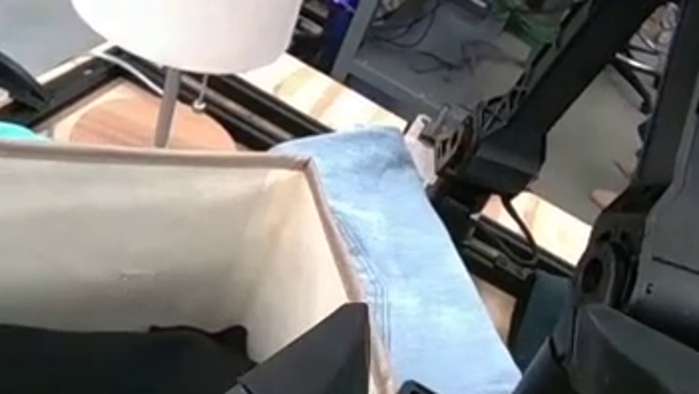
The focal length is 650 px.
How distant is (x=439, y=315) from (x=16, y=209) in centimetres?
31.0

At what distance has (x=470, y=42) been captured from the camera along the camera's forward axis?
2.594 meters

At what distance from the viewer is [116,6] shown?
0.440m

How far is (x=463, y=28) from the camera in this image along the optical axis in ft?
8.718

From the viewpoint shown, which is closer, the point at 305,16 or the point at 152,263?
the point at 152,263

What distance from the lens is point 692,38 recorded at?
327mm

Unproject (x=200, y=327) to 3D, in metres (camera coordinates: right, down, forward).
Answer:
(-0.097, 0.086, 0.431)

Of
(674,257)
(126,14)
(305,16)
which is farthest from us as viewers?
(305,16)

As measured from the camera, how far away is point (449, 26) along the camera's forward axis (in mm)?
2617

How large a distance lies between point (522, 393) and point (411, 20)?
2.239 meters

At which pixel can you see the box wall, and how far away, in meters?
(307, 265), 0.362 meters

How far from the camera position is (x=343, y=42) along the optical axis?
7.114 ft

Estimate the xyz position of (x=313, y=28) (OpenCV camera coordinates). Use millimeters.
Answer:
(-114, -565, 2219)

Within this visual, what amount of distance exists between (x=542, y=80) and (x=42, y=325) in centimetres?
39.1

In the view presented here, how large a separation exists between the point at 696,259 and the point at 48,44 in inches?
77.28

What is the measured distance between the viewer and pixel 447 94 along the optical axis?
2269mm

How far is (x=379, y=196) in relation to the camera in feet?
1.850
